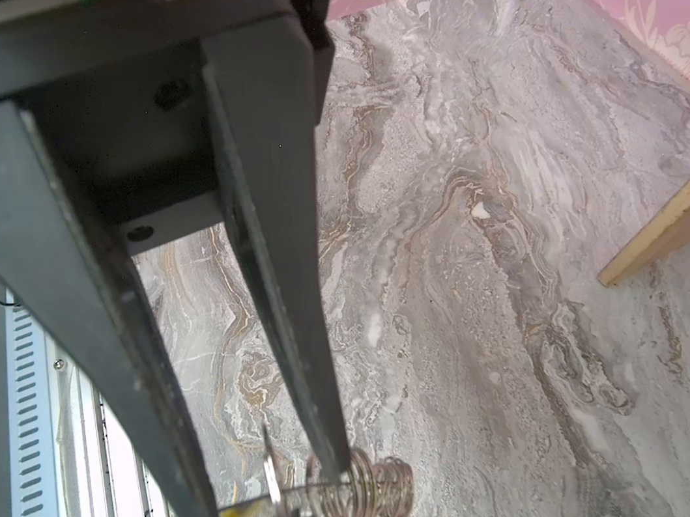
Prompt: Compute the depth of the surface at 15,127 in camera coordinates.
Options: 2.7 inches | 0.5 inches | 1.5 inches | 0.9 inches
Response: 2.7 inches

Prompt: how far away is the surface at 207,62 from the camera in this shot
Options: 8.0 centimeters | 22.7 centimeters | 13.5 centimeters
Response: 8.0 centimeters

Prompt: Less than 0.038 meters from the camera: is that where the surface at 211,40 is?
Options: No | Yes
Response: No

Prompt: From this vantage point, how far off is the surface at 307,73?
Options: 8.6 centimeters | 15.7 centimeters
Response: 8.6 centimeters

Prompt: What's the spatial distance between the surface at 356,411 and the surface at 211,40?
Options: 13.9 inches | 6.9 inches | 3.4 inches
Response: 13.9 inches

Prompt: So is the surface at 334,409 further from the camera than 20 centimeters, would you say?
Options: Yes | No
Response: No

